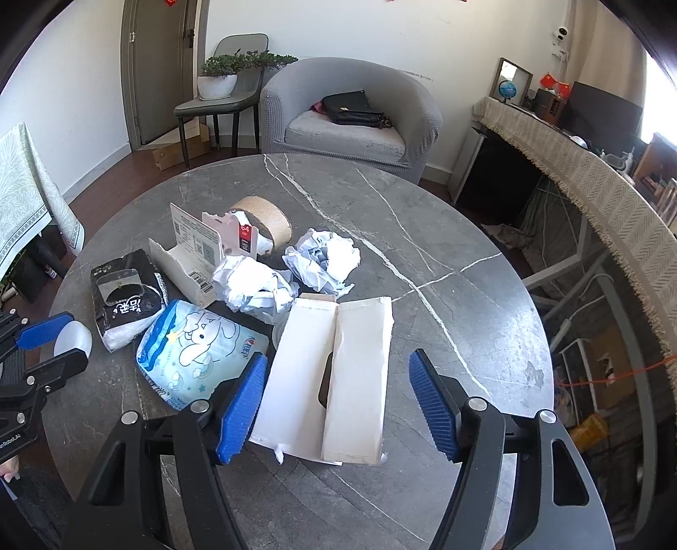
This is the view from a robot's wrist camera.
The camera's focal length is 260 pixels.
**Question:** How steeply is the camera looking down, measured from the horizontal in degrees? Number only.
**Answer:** 48

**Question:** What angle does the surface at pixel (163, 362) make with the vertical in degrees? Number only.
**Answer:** 81

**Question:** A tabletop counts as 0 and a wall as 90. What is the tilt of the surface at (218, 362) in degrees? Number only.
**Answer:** 12

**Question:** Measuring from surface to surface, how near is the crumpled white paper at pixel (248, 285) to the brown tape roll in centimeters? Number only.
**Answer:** 3.1

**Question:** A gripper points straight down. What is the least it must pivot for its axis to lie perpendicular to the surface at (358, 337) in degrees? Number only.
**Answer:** 21

